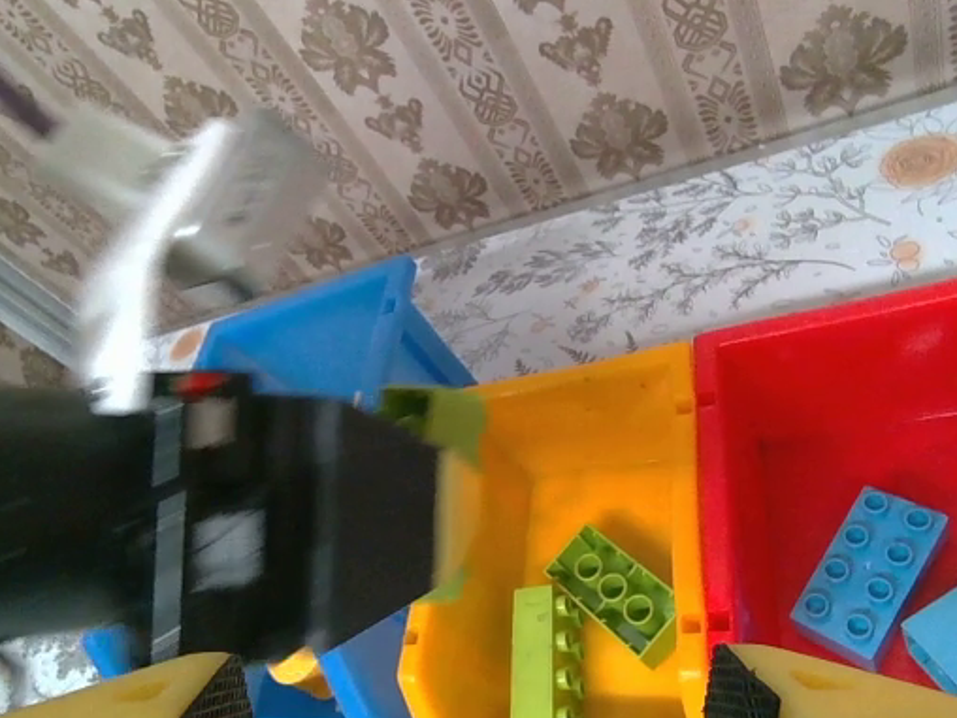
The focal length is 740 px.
[request] Please report the left/right offset of the green brick at (596,571) from the gripper.
[reply] right by 0.060m
[request] Straight-line distance, gripper fingertips to the blue bin at (343,338)?
[reply] about 0.362m
[request] Compute the distance from the fingertips to the small blue brick at (888,539).
[reply] about 0.248m
[request] From the fingertips, how far forward (along the gripper axis) is the green brick at (596,571)?
[reply] about 0.210m
